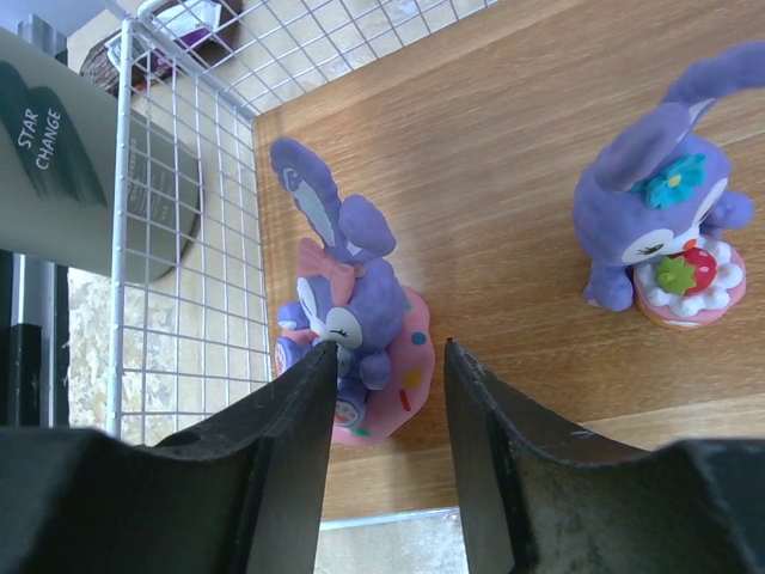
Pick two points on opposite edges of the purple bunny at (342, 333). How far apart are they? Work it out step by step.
Real size ~ 7.7 cm
Endpoints: (336, 187), (346, 426)
Size in the image = sqrt((346 - 336)**2 + (426 - 187)**2) = 239 px
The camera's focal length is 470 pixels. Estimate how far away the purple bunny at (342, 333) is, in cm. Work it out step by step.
Distance from the camera = focal length * real size / size in the image = 470 * 7.7 / 239 = 15.1 cm
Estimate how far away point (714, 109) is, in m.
0.153
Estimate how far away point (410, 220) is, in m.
0.188
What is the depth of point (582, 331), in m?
0.154
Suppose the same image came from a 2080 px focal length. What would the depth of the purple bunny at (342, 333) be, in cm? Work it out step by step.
Distance from the camera = focal length * real size / size in the image = 2080 * 7.7 / 239 = 67.0 cm
